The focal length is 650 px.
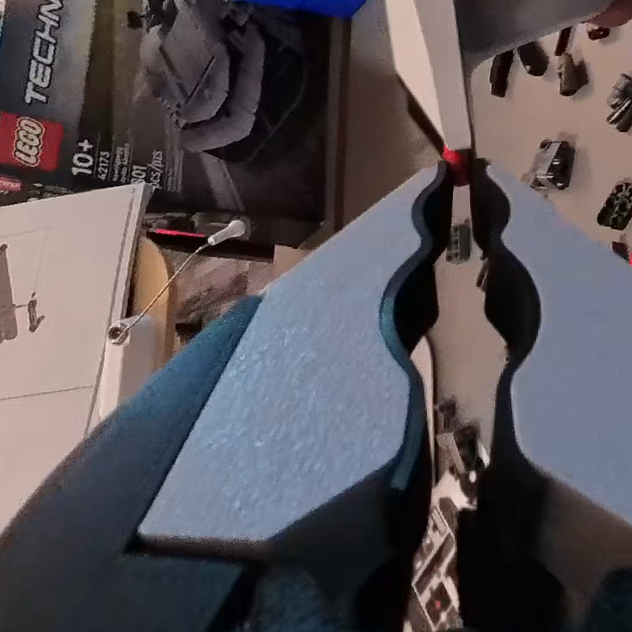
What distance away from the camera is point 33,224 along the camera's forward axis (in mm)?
462

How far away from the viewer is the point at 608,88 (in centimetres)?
28.4

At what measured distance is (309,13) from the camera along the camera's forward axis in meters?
0.63

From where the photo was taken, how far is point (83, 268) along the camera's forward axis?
1.422ft

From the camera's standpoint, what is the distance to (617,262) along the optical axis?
3.65 inches

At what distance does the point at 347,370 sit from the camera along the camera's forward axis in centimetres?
8.5

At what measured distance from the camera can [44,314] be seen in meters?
0.43

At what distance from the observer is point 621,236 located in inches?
10.79
